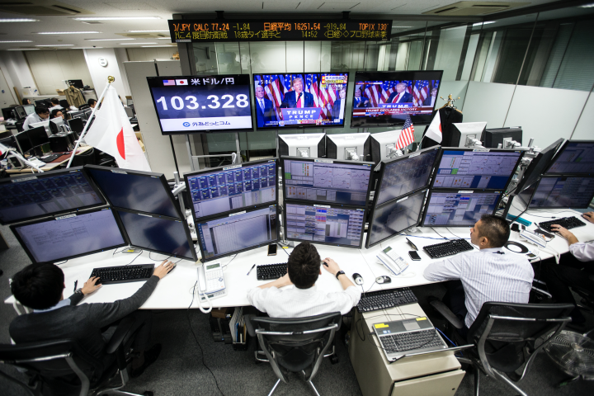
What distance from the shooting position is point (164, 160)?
4973 mm

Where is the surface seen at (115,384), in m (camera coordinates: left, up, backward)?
(1.19, -1.22, -1.73)

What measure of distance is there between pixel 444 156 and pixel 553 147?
1.06m

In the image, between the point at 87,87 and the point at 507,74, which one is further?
the point at 87,87

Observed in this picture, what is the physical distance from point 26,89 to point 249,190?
14.8m

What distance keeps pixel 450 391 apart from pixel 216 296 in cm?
156

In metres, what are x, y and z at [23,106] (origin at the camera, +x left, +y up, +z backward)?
(7.52, 2.51, -7.29)

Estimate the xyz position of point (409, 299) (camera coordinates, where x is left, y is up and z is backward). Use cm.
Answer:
(-78, -70, -183)

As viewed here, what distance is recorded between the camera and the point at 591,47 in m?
3.43

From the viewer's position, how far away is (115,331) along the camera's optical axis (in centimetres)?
159

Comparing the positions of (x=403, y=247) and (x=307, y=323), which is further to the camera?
(x=403, y=247)

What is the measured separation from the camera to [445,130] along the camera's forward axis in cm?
379

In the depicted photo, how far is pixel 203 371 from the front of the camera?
81.1 inches

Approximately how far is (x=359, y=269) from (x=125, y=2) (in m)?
4.41

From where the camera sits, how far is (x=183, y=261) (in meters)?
2.05

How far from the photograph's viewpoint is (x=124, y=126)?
2.29m

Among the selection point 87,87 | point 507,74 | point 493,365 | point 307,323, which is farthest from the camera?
point 87,87

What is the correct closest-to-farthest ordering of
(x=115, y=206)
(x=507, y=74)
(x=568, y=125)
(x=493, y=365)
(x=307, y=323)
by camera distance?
(x=307, y=323), (x=493, y=365), (x=115, y=206), (x=568, y=125), (x=507, y=74)

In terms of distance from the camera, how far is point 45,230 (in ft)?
6.07

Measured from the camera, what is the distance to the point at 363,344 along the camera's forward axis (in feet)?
5.87

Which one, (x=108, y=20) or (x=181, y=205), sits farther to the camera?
(x=108, y=20)

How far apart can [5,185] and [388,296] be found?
2.55 metres

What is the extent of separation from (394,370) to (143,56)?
48.4 feet
